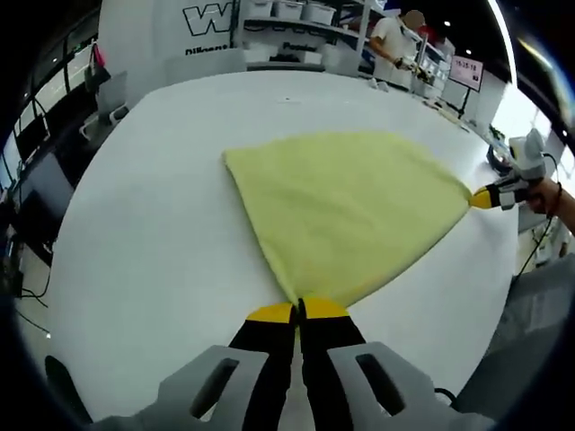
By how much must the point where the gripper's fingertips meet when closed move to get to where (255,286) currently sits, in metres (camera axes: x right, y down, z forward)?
(-0.024, 0.001, 0.006)

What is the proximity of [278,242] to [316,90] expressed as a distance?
565 mm

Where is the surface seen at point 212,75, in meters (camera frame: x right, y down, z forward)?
(-0.420, -0.739, 0.742)

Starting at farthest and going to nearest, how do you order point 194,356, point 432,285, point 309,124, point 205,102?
point 205,102 > point 309,124 > point 432,285 > point 194,356

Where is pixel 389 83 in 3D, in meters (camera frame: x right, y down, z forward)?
(0.775, -1.048, 1.099)

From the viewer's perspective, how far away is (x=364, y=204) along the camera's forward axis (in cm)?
18.4

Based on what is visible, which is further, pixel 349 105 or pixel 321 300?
pixel 349 105

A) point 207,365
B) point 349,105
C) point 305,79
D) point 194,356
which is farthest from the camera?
point 305,79

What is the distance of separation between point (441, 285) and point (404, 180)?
0.477ft

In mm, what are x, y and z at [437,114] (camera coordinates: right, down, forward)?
(881, -615, 781)

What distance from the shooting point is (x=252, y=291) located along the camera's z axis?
128mm

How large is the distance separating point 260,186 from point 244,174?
2.7cm

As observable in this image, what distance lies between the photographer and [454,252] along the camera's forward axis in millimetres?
162

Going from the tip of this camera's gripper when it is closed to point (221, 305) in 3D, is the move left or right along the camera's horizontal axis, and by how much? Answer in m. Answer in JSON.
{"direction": "left", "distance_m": 0.047}

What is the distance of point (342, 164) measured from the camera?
0.736 ft

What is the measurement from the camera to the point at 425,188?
0.219 meters

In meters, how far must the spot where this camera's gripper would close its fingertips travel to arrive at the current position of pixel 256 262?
0.034

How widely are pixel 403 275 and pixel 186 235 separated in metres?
0.196

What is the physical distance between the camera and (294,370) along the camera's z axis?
0.091m

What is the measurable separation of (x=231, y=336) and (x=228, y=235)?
8.2 cm

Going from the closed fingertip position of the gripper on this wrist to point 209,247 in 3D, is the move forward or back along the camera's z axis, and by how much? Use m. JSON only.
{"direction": "forward", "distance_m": 0.022}

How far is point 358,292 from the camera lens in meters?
0.128

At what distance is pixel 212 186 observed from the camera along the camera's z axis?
191 millimetres

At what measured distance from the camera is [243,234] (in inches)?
6.17

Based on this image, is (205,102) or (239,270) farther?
(205,102)

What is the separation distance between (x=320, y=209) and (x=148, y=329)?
0.180 m

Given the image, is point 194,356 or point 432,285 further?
point 432,285
